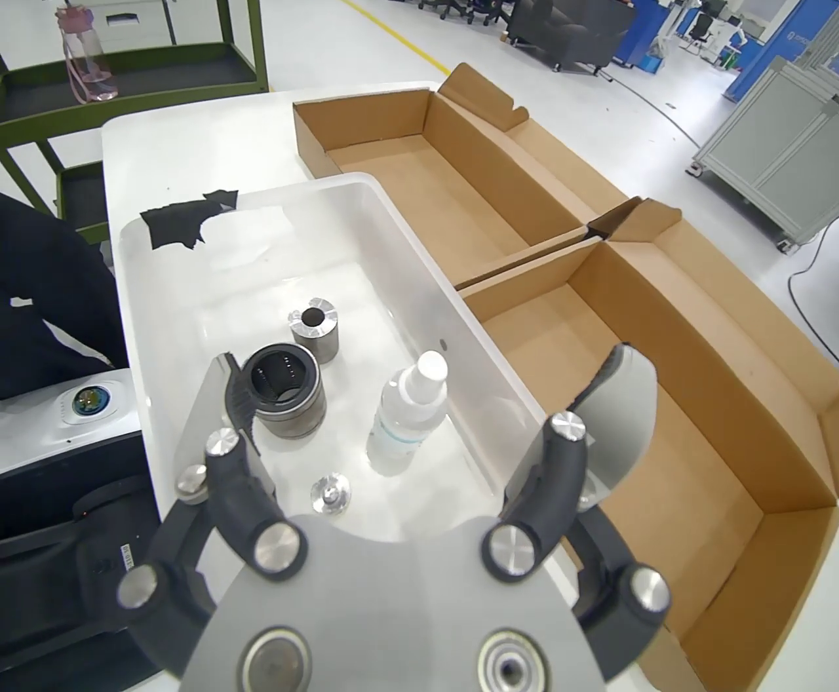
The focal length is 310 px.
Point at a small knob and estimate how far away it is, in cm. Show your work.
Position in the image: (330, 493)
Edges: (311, 494), (351, 494)
Size in the image = 351 - 311 = 40 px
Physical size: about 3.0 cm
Depth = focal length * physical size / size in the image = 310 * 3.0 / 40 = 23.2 cm
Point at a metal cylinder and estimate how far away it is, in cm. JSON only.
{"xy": [314, 331], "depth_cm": 24.3}
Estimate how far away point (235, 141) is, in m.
0.43
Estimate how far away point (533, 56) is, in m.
2.83
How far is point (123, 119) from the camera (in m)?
0.42
